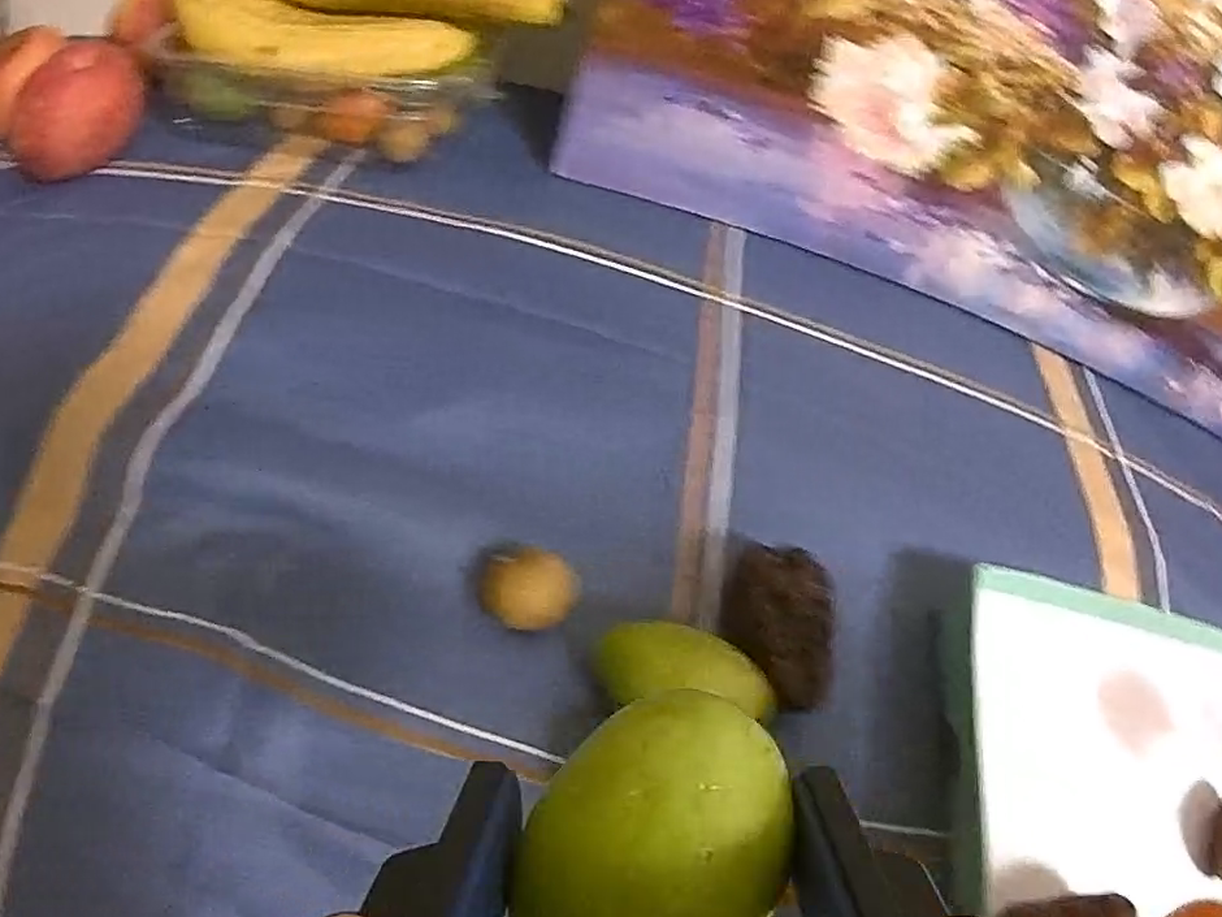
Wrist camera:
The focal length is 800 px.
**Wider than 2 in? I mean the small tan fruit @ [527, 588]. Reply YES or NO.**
NO

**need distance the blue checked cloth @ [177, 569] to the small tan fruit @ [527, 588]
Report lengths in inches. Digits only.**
4.5

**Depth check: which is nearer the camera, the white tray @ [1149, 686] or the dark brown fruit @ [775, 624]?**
dark brown fruit

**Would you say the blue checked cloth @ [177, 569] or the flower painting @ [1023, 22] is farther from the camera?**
flower painting

